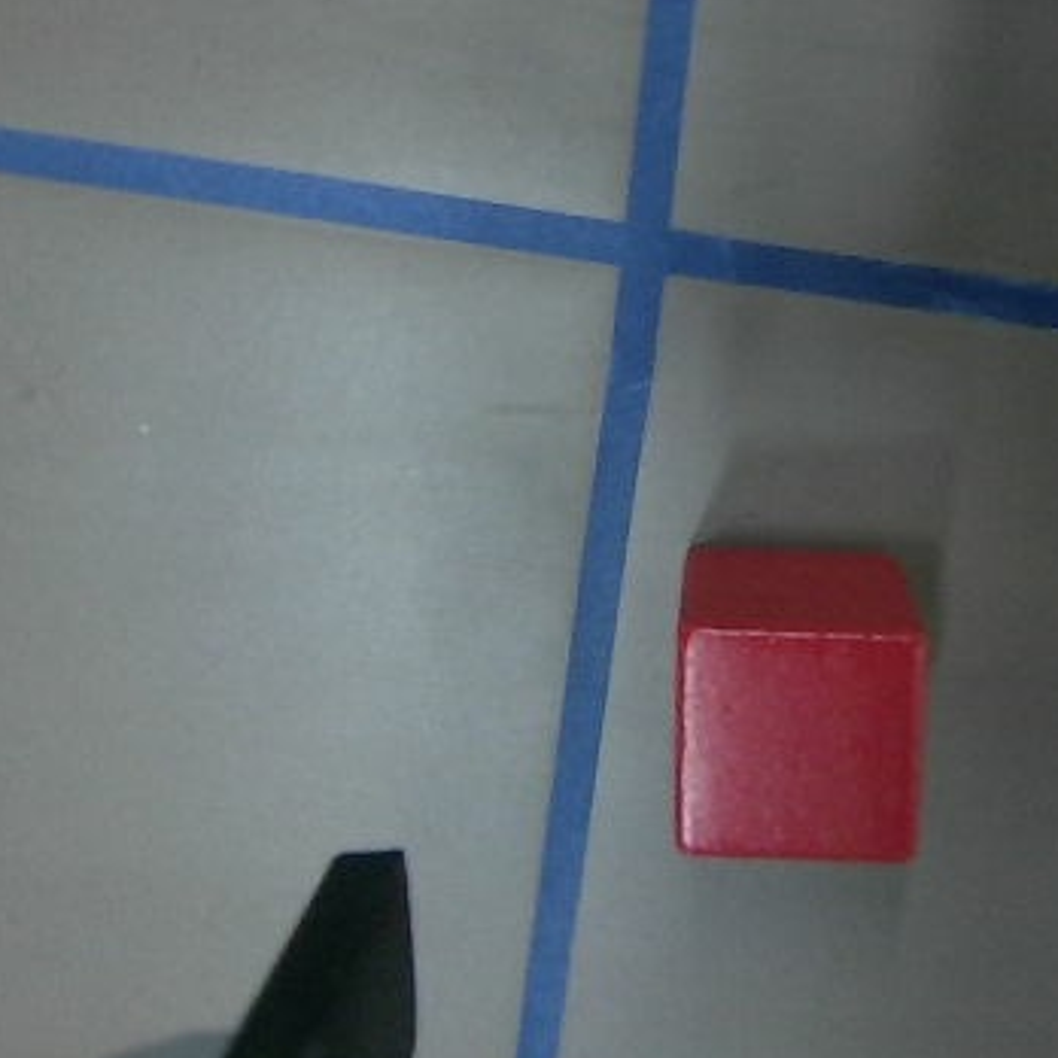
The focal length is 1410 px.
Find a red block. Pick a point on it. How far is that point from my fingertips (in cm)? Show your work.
Where the fingertips would meet: at (828, 876), depth ≈ 16.0 cm
Red block: at (804, 646), depth ≈ 26.3 cm
Forward = object depth - fingertip depth = 26.3 - 16.0 = 10.3 cm
Right of the fingertips ≈ 0.3 cm
Down from the fingertips ≈ -0.6 cm
Total distance = √(forward² + right² + down²) = √(10.3² + 0.3² + (-0.6)²) = 10.3 cm
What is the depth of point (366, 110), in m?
0.29
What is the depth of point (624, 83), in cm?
29.5
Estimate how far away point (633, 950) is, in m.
0.33
